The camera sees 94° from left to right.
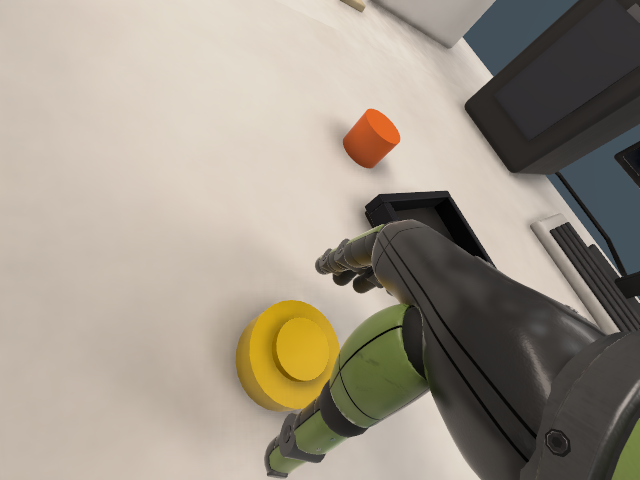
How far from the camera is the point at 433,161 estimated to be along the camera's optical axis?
0.564m

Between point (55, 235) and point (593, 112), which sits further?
point (593, 112)

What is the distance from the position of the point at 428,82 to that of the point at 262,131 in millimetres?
678

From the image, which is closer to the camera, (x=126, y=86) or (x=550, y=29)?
(x=126, y=86)

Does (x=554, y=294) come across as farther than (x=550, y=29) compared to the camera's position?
No

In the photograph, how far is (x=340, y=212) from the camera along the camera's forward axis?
1.112ft

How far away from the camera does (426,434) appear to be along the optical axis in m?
0.258

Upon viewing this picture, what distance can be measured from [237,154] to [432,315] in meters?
0.260

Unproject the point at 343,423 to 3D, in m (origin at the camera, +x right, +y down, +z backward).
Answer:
(0.009, 0.067, -0.109)

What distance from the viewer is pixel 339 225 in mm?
327

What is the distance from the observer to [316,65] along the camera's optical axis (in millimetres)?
487

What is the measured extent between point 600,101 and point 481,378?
2.968 feet

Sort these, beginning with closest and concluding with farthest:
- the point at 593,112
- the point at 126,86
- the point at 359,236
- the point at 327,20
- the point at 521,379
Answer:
the point at 521,379
the point at 359,236
the point at 126,86
the point at 327,20
the point at 593,112

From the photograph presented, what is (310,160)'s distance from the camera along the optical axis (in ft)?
1.165

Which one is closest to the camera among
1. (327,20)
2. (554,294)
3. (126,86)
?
(126,86)

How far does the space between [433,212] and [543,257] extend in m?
0.377

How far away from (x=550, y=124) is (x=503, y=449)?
912mm

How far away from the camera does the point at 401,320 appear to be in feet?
0.312

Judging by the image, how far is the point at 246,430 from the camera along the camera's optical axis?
0.609 ft

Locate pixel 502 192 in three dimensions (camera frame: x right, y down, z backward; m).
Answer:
(0.430, -0.112, -0.706)

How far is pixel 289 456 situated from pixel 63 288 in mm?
153

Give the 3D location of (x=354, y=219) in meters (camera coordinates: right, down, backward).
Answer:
(0.040, -0.024, -0.347)

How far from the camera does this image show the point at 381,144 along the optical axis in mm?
382
